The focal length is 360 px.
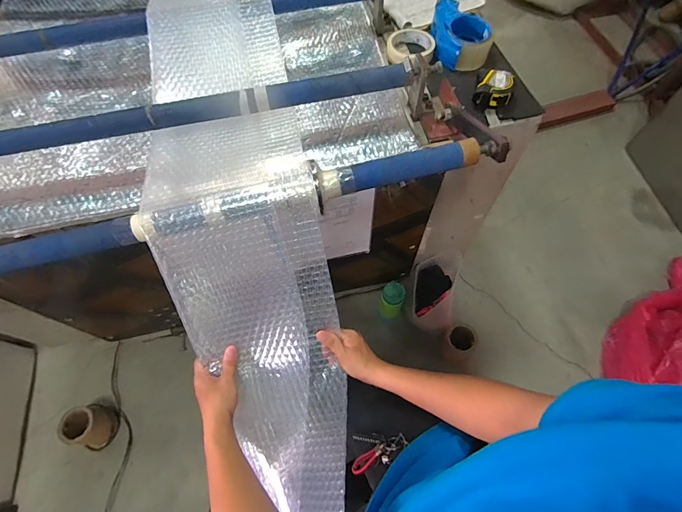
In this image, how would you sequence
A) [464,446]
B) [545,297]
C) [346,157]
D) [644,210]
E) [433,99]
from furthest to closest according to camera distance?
1. [644,210]
2. [545,297]
3. [433,99]
4. [346,157]
5. [464,446]

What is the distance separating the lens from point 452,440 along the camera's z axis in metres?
0.46

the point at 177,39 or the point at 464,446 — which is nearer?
the point at 464,446

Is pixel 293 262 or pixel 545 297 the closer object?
pixel 293 262

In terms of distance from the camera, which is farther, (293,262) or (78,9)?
(78,9)

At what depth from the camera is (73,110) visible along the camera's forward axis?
685 millimetres

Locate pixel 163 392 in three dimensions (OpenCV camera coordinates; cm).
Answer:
(-59.5, 45.7, 119.8)

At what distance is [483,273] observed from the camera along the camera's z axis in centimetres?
130.8

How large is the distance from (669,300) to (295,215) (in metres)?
1.39

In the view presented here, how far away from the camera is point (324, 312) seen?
553 millimetres

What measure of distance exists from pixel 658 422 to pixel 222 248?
45.7 centimetres

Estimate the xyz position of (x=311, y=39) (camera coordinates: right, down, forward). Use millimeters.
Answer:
(-62, -462, 761)

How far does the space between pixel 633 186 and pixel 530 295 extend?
763mm

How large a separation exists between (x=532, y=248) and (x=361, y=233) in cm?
84.1

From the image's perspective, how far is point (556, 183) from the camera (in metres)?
1.44

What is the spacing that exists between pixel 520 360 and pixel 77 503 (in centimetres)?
156.3

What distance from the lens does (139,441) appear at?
113.0 centimetres

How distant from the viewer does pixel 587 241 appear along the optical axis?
1.38m

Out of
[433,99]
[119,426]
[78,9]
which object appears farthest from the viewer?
[119,426]

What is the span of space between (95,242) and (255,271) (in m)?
0.21

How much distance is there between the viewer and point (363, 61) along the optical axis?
0.71 meters

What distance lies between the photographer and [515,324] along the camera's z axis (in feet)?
4.10

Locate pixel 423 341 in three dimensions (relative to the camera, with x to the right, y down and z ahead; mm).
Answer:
(284, 296, 1236)
